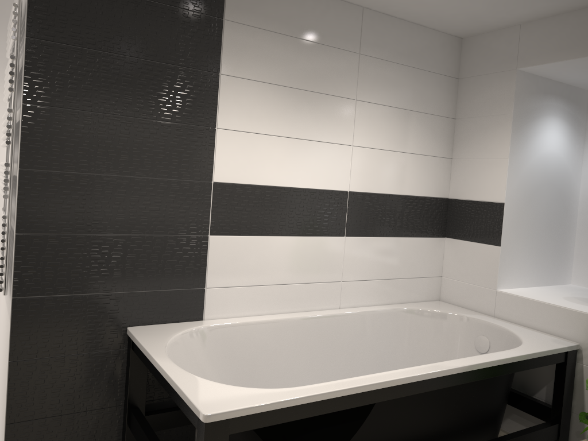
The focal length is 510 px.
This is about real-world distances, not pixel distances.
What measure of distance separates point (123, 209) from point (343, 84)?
4.83 feet

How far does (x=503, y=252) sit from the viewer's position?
325cm

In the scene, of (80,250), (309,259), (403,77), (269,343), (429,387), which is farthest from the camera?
(403,77)

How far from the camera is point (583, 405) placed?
2755mm

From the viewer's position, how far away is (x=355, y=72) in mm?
3089

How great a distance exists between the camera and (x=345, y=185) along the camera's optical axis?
311cm

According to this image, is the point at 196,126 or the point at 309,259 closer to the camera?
the point at 196,126

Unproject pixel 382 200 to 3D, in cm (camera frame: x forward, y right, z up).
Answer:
(328, 57, 2)

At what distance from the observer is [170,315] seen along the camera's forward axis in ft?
8.48

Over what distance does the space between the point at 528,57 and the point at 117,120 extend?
2.43 m

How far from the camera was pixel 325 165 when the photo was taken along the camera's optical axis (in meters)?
3.02

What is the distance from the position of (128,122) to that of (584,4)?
251 centimetres

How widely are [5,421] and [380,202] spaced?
2310mm

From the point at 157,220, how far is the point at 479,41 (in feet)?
8.00

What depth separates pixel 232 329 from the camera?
2672 millimetres

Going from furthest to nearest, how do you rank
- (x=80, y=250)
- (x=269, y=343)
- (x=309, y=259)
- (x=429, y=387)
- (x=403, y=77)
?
(x=403, y=77) > (x=309, y=259) > (x=269, y=343) > (x=80, y=250) > (x=429, y=387)

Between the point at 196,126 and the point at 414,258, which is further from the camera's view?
the point at 414,258

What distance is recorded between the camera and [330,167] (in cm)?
304

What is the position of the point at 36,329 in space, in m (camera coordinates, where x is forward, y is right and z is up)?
(2.26, -1.15, -0.56)

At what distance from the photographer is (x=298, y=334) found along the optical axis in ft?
9.47

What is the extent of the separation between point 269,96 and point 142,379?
5.22ft

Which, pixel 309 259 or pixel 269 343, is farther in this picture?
pixel 309 259

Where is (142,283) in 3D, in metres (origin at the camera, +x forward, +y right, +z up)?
(2.50, -0.74, -0.39)
